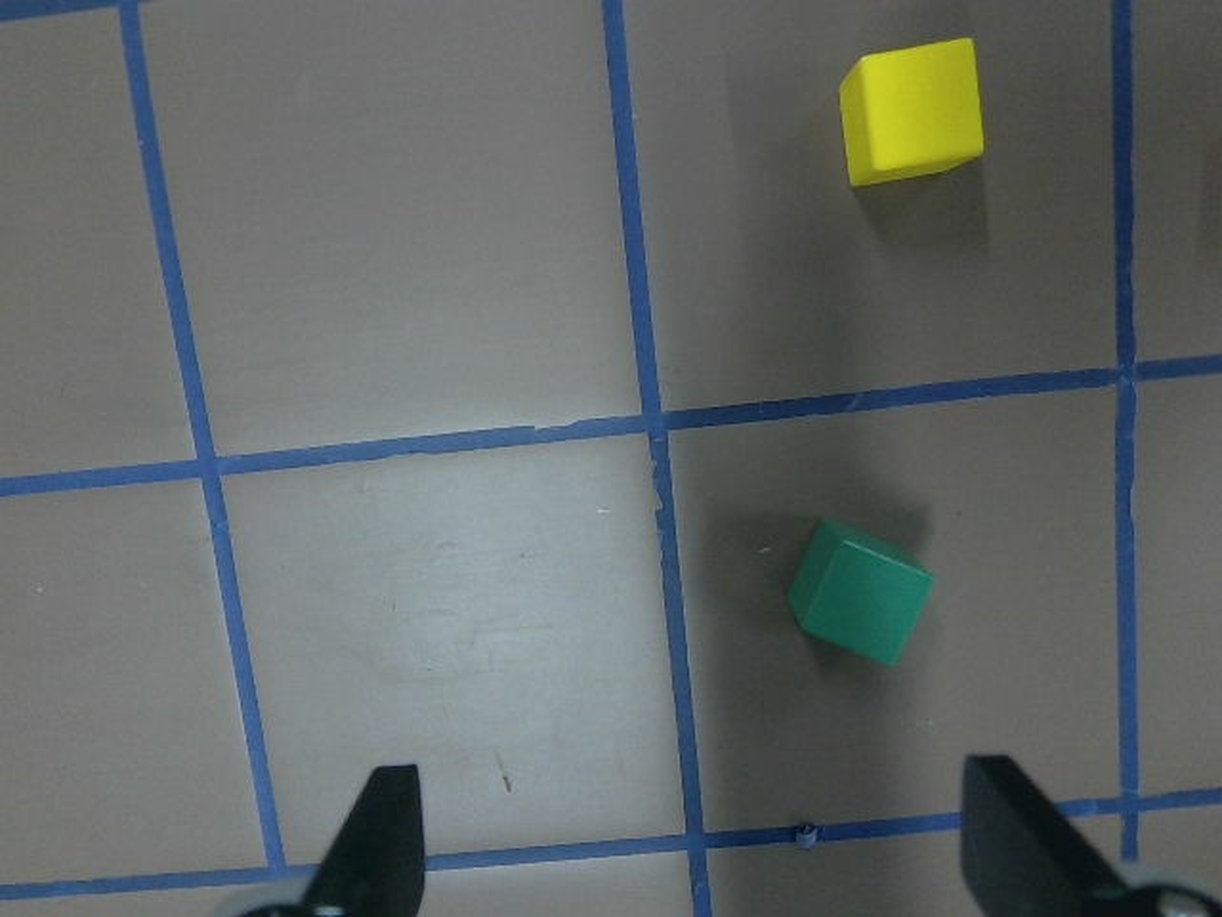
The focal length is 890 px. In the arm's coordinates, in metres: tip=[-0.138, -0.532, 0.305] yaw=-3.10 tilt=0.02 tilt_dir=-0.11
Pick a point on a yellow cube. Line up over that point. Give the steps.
Yellow cube: at (909, 104)
Where the gripper would land: (657, 506)
Error right in the image ≈ 0.112 m
Error up in the image ≈ 0.186 m
Image right, in the arm's axes = (cos(yaw), sin(yaw)) = (cos(-3.10), sin(-3.10)) = (-0.999, -0.042)
Image up, in the arm's axes = (-sin(yaw), cos(yaw)) = (0.042, -0.999)
Move = error right × image right + error up × image up = 0.112 × (-0.999, -0.042) + 0.186 × (0.042, -0.999) = (-0.104, -0.191) m
Goal = tip + move = (-0.138, -0.532) + (-0.104, -0.191) = (-0.242, -0.723) m
Distance to move = √((-0.104)² + (-0.191)²) = 0.217 m
Lined up already (within 0.02 m)? 0.217 ≥ 0.02, so no
